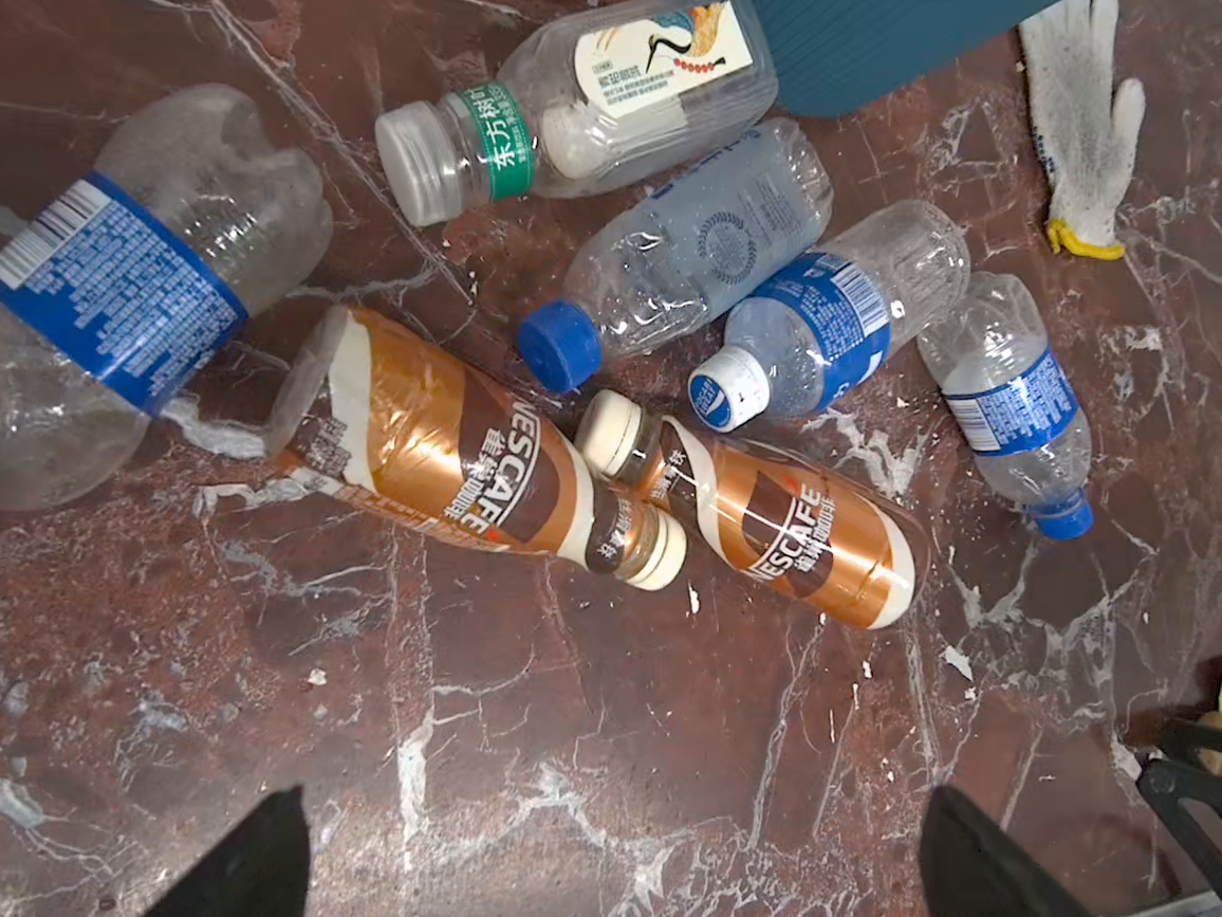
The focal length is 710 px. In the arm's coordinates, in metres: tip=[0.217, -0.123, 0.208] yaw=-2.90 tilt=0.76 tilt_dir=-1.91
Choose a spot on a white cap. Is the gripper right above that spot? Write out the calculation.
White cap: pixel (726, 384)
Going straight down, the gripper lands at: (358, 648)
Offset right in the picture ≈ 0.136 m
Offset up in the picture ≈ 0.098 m
Picture right, in the arm's axes = (cos(yaw), sin(yaw)) = (cos(-2.90), sin(-2.90)) = (-0.971, -0.239)
Picture up, in the arm's axes = (-sin(yaw), cos(yaw)) = (0.239, -0.971)
Move = offset right × picture right + offset up × picture up = 0.136 × (-0.971, -0.239) + 0.098 × (0.239, -0.971) = (-0.109, -0.128) m
Target = tip + move = (0.217, -0.123) + (-0.109, -0.128) = (0.108, -0.251) m
Distance to move = √((-0.109)² + (-0.128)²) = 0.168 m
Lined up (within 0.02 m)? 0.168 ≥ 0.02, so no
